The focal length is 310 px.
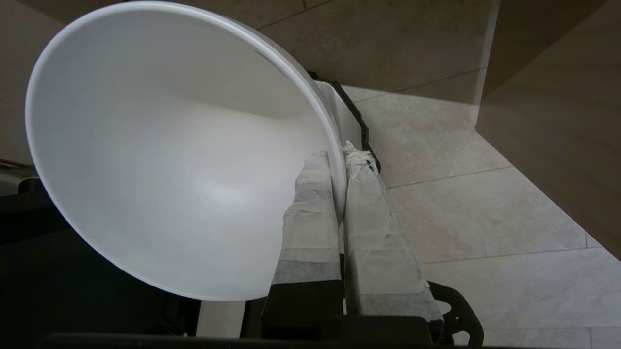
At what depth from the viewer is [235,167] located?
0.170 m

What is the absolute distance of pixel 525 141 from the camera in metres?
0.621

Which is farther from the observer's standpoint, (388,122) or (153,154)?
(388,122)

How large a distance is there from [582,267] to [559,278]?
0.268 feet

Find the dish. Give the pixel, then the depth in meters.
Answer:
(159, 160), 0.159 meters

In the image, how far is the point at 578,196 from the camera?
0.431m

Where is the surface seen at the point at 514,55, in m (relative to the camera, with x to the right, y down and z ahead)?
(0.467, -0.278, 0.725)

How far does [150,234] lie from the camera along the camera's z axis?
158 mm

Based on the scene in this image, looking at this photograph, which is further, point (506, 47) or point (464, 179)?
point (464, 179)

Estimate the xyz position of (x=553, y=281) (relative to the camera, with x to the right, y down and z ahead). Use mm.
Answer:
(876, 387, 1132)

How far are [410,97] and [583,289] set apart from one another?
93.5 cm

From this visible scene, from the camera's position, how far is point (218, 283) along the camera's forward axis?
15.8cm

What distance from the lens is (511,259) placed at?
1.141 metres

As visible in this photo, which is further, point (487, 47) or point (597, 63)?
point (487, 47)

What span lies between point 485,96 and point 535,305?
2.750ft

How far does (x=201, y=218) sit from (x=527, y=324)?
1.477m

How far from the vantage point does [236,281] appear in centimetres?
15.7

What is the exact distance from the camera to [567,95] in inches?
18.86
